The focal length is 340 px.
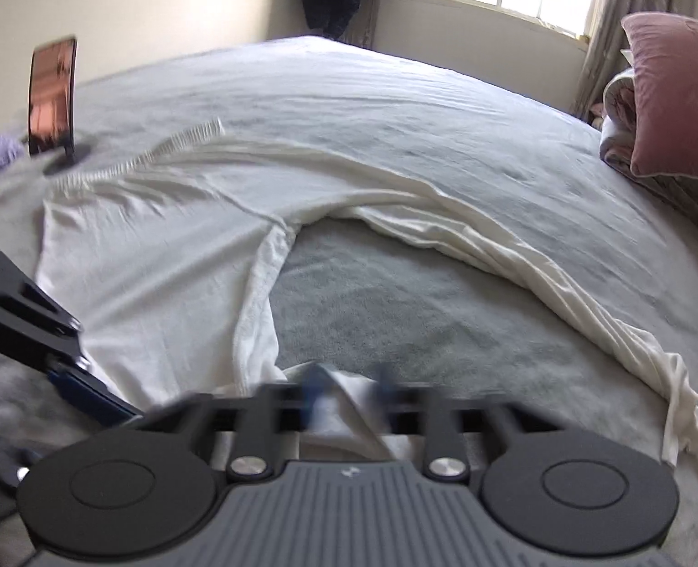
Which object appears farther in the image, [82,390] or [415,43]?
[415,43]

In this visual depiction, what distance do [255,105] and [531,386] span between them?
0.545m

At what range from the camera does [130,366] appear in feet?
0.501

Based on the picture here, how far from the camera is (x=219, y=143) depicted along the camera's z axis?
1.200 ft

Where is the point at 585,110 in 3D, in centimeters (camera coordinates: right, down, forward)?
(144.9, -107.2, 150.3)

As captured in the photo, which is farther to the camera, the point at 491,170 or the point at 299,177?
the point at 491,170

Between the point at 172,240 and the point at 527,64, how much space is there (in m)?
2.363

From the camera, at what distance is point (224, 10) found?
144.2 cm

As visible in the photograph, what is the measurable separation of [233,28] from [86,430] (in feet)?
7.496

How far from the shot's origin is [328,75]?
735 millimetres

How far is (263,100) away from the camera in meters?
0.520

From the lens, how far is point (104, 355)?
6.03 inches

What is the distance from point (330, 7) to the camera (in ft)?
5.591

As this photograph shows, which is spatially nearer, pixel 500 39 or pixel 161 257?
pixel 161 257

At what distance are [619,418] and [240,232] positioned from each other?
297 millimetres

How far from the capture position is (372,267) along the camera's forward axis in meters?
0.229

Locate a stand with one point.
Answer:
(54, 103)

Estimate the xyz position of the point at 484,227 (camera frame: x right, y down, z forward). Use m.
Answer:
(0.114, -0.048, 0.268)

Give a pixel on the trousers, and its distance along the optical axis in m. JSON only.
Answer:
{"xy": [162, 257], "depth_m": 0.216}
